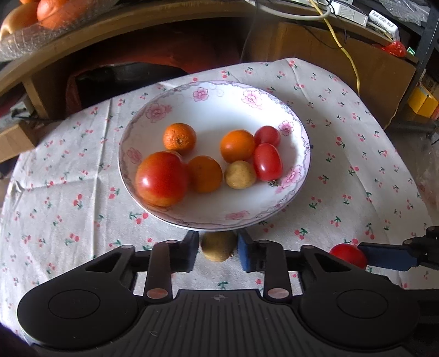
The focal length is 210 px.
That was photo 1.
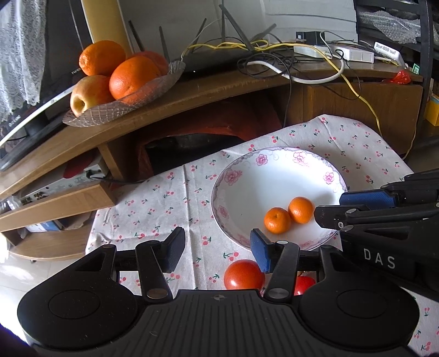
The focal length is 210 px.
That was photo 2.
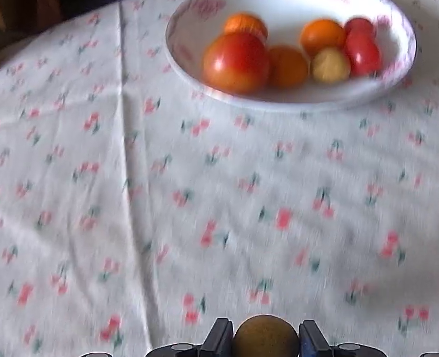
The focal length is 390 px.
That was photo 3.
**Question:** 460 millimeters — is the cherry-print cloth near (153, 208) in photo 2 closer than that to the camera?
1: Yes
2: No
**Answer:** 1: Yes

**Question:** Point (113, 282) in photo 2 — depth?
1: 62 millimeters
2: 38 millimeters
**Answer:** 1: 62 millimeters

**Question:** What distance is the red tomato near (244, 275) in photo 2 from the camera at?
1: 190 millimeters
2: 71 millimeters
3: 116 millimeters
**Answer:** 1: 190 millimeters

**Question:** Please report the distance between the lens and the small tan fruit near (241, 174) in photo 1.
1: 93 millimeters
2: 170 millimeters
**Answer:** 2: 170 millimeters

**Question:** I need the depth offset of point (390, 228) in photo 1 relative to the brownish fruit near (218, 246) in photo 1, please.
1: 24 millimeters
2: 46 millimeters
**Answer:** 1: 24 millimeters

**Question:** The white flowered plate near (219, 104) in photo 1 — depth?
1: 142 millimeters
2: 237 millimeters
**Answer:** 2: 237 millimeters

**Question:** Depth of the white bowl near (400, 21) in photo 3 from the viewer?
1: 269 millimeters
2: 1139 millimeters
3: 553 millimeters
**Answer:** 1: 269 millimeters

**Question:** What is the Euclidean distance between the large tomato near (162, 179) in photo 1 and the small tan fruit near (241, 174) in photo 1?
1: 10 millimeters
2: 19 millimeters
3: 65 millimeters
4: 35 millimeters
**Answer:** 3: 65 millimeters

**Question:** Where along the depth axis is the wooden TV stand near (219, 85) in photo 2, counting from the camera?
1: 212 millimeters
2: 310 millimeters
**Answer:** 2: 310 millimeters

